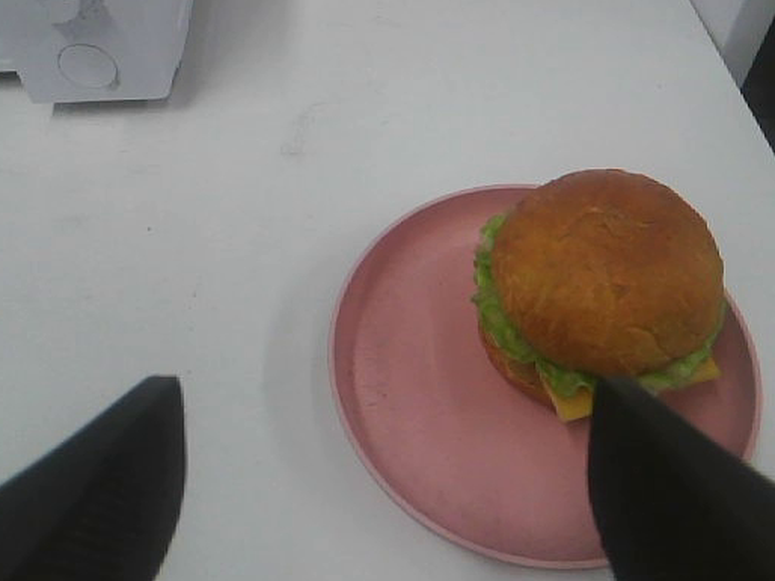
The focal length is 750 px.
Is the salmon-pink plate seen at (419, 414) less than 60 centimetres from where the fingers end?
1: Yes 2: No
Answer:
1
